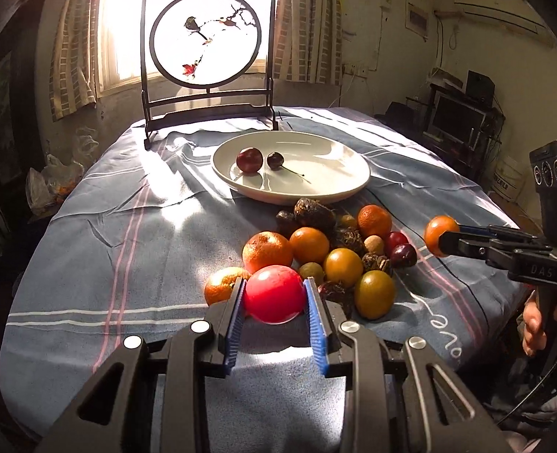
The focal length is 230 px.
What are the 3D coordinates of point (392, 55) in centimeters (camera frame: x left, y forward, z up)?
(-82.5, 111.7, 122.3)

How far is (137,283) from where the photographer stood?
0.19 metres

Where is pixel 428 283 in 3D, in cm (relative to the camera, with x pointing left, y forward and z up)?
(-16.2, 19.9, -6.1)

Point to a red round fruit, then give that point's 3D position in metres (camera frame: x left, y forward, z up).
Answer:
(274, 294), at (0.002, 0.104, -0.032)

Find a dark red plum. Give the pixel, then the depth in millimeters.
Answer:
(249, 159), 334 millimeters

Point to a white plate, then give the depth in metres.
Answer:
(346, 171), 0.378 metres

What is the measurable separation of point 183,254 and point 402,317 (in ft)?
0.72

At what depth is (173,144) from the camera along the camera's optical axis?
1.501 ft

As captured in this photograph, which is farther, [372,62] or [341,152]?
[372,62]

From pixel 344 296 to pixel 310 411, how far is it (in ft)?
0.30

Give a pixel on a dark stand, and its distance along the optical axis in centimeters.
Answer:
[206, 42], 41.8 centimeters

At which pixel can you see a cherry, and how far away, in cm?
[275, 160], 36.0 cm

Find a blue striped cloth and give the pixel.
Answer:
(111,245)

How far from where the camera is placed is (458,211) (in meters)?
0.32

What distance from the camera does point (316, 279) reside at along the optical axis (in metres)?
0.19

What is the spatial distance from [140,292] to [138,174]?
0.874 ft

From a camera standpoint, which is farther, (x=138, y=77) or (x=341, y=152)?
(x=138, y=77)

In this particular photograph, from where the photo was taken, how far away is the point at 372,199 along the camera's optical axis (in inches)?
12.89

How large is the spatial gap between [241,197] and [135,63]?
1288mm

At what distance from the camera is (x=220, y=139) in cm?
51.0

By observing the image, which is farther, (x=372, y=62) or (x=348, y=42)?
(x=372, y=62)

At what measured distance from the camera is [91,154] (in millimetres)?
856

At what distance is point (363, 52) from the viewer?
110.1 cm
